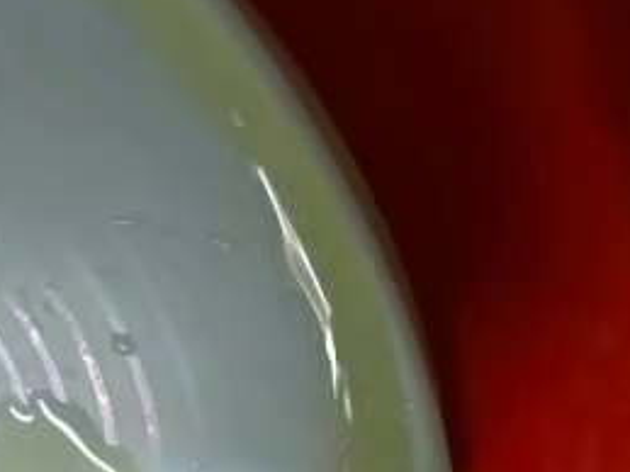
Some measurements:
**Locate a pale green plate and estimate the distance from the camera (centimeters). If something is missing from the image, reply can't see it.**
[40, 302], 11.6 cm

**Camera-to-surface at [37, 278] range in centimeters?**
about 11.5 cm

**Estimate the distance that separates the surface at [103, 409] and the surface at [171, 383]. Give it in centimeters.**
about 1.3 cm

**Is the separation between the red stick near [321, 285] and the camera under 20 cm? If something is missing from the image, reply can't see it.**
can't see it

